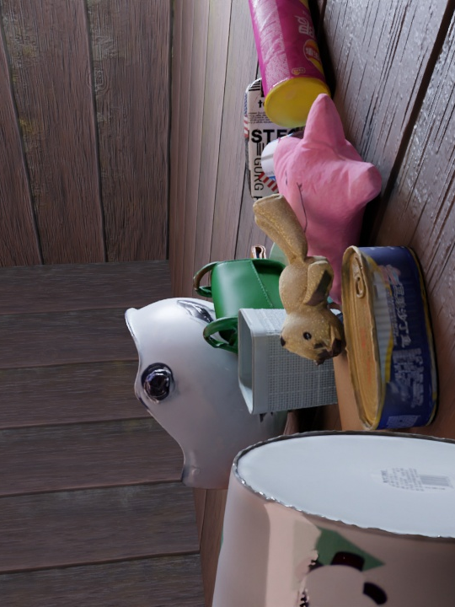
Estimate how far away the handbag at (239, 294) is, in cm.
90.4
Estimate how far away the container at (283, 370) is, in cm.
78.8
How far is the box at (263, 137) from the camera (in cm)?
100.7
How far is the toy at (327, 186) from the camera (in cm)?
74.4
